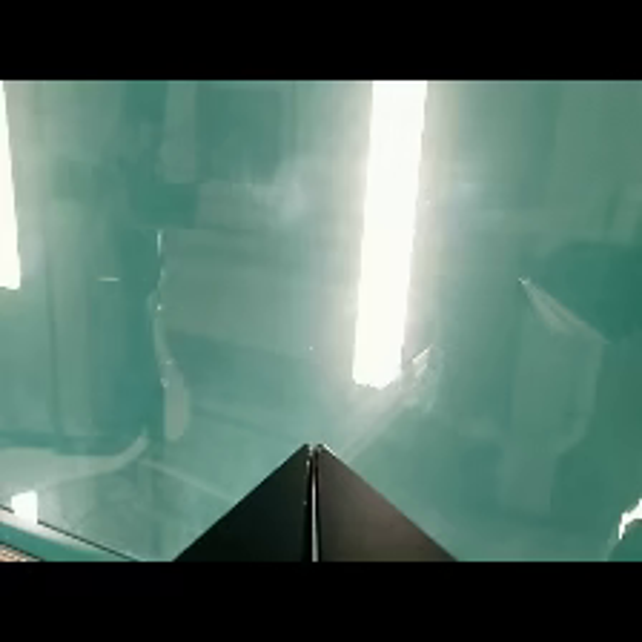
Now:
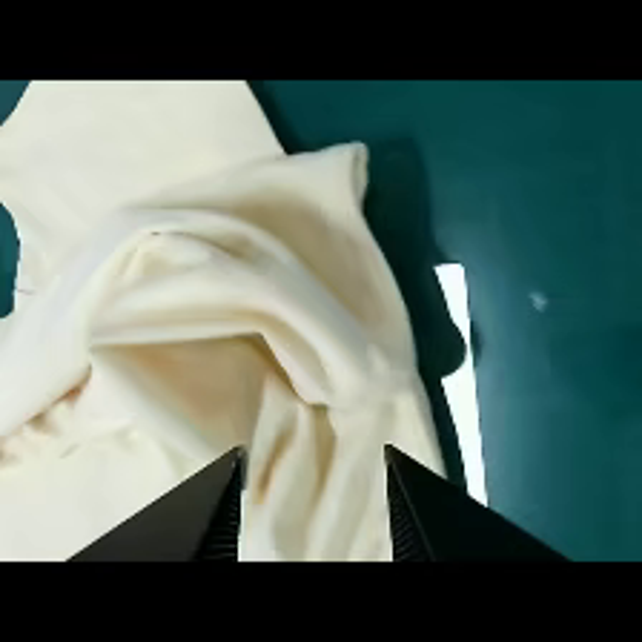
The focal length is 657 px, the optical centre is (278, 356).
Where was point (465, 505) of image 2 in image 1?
on the gripper
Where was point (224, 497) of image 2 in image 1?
on the gripper
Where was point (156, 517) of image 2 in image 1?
on the gripper
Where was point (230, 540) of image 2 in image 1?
on the gripper
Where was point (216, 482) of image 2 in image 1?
on the gripper
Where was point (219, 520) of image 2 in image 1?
on the gripper
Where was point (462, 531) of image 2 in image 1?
on the gripper
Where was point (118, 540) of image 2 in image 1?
on the gripper
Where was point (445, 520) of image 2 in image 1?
on the gripper
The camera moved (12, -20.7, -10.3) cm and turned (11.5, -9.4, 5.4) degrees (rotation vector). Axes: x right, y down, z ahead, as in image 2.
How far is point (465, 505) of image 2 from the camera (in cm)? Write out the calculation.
Match in image 1: it moves with the camera, so can't triangulate
Depth: about 12.5 cm
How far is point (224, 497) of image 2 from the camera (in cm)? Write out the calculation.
Match in image 1: it moves with the camera, so can't triangulate
Depth: about 14.1 cm
